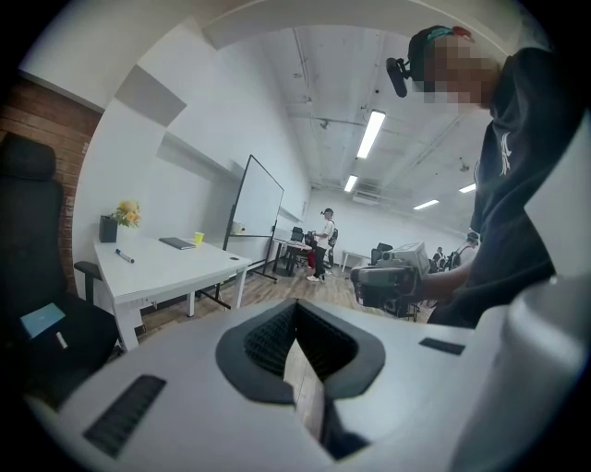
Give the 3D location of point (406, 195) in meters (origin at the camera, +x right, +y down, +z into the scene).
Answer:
(4.204, -1.396, 4.310)

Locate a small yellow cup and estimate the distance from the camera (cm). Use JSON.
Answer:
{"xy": [198, 239], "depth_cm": 97.0}

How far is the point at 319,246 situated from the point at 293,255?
0.677 meters

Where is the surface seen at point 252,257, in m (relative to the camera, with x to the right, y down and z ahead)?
(-0.809, 0.476, 2.579)

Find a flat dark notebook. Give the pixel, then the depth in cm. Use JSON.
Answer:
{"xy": [175, 242], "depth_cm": 75.7}

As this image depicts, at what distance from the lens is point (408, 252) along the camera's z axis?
234 mm

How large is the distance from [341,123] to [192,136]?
2.629m

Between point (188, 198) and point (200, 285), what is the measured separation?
0.972 metres

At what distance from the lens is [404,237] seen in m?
4.866

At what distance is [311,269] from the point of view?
412.6cm

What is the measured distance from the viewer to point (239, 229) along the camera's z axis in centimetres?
135.8

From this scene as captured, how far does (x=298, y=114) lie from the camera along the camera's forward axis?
209.3 cm

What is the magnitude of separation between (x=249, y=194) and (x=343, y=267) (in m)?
4.509

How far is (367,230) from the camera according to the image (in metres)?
5.177

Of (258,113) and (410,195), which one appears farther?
(410,195)

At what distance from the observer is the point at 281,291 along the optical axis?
7.334 feet

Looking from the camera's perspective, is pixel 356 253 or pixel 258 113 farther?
pixel 356 253

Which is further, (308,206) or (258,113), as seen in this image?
(308,206)

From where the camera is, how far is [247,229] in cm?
167.2
